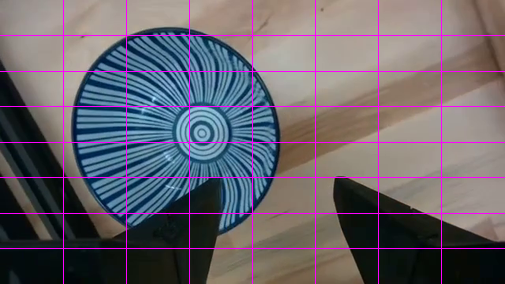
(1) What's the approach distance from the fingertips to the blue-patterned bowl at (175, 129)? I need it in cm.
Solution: 8.1
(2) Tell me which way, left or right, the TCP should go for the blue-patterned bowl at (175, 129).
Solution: left
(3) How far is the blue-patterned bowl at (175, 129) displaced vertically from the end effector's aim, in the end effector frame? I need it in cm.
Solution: 0.2 up
